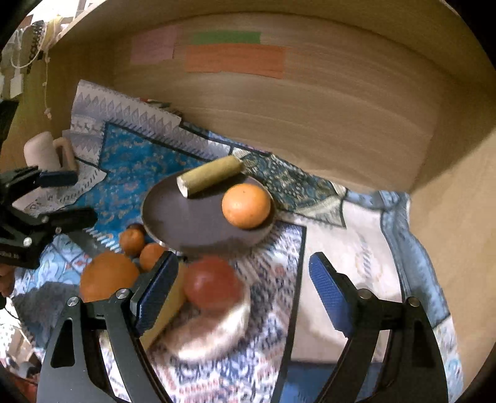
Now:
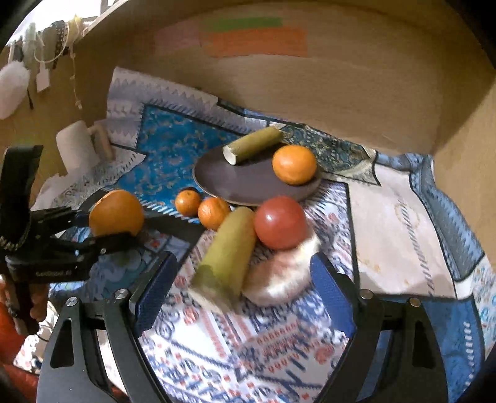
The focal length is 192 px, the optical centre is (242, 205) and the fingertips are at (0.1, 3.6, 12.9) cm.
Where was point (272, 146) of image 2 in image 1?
[231, 178]
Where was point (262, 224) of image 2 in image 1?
[190, 286]
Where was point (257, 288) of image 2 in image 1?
[183, 344]
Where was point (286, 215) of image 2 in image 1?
[213, 283]
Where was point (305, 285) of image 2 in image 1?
[231, 347]
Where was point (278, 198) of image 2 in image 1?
[211, 261]
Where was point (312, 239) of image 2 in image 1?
[243, 304]
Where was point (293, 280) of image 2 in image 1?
[220, 341]
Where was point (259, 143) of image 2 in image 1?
[216, 175]
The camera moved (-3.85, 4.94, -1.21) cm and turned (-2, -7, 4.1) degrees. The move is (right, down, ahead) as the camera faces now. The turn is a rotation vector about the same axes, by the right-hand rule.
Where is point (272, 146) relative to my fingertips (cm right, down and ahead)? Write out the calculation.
Match in image 1: (231, 178)
Lens distortion: too large to triangulate
Depth ≈ 34.4 cm
Right of the camera ≈ 5.6 cm
Down from the camera ≈ -11.1 cm
From the fingertips = (right, down, depth) - fingertips = (5.6, -11.1, 34.4) - (0.1, 3.6, 12.9) = (5.5, -14.7, 21.5) cm
Between the fingers? no
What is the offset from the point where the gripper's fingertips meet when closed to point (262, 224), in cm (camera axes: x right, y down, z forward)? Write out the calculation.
Match in image 1: (190, 286)
Lens distortion: too large to triangulate
Depth ≈ 16.4 cm
Right of the camera = (x - centre x) * depth / focal length = (262 - 242) * 16.4 / 192 = 1.7 cm
Down from the camera = (y - centre y) * depth / focal length = (224 - 205) * 16.4 / 192 = 1.6 cm
From the fingertips = (right, down, depth) - fingertips = (1.7, 1.6, 16.4) - (0.1, 3.6, 12.9) = (1.6, -2.0, 3.5) cm
Between the fingers? no
